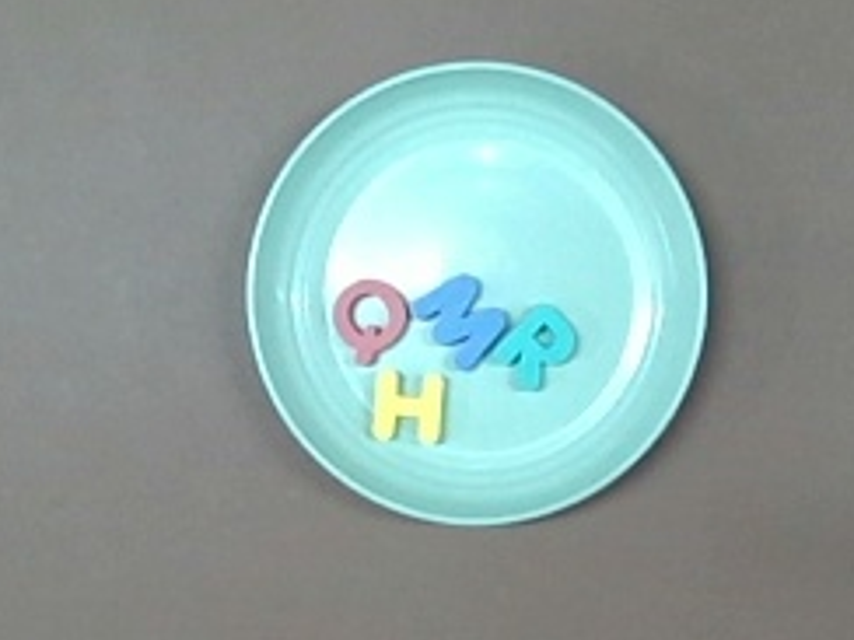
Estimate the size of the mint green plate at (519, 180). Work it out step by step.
Actual size ≈ 20.0 cm
Edges: (477, 64), (477, 526)
Size in the image = 526 - 64 = 462 px
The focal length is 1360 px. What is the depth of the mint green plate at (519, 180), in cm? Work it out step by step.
Depth = focal length · actual size / size in the image = 1360 · 20.0 / 462 = 58.9 cm
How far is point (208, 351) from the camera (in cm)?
62.0
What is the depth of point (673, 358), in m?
0.591
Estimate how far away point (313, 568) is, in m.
0.627
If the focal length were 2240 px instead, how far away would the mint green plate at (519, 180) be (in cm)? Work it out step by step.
Depth = focal length · actual size / size in the image = 2240 · 20.0 / 462 = 97.0 cm
